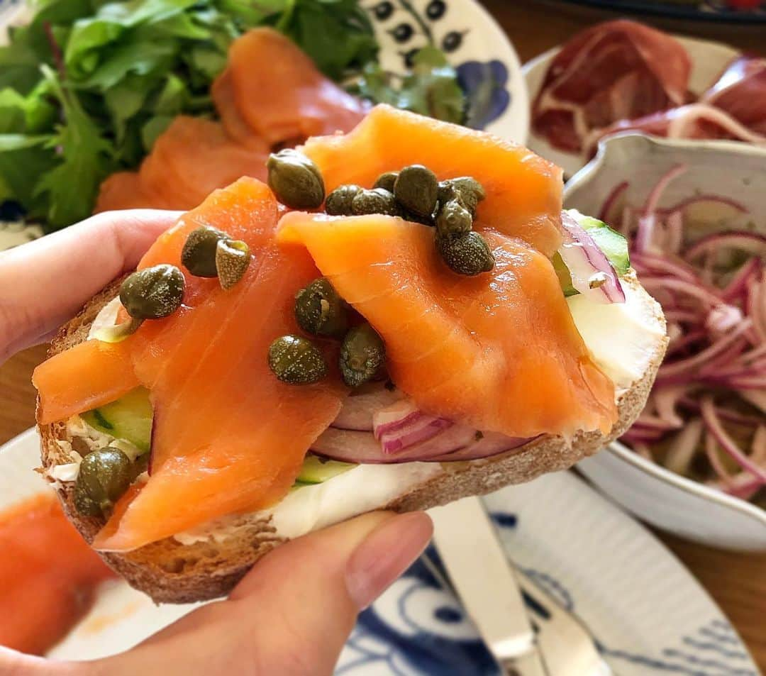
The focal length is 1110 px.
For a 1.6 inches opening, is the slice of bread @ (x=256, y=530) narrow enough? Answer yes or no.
no
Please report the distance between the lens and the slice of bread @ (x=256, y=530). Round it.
9 inches
